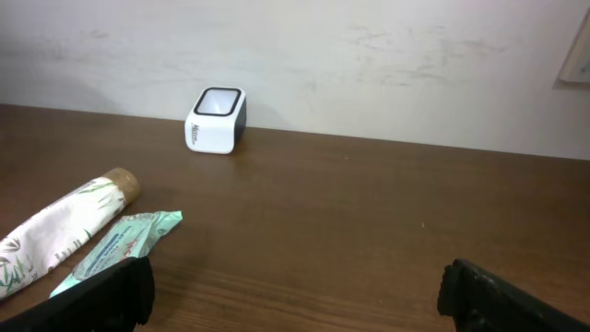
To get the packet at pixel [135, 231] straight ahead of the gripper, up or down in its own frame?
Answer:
In the tool frame, the vertical direction toward the packet at pixel [135, 231] is down.
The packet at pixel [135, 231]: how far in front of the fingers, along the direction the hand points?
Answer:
Moving straight along its axis, the tool tip reaches the level of the packet at pixel [135, 231] after 17.4 cm.
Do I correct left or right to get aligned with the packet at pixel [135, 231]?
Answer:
To line up with the packet at pixel [135, 231], the gripper must shift left.
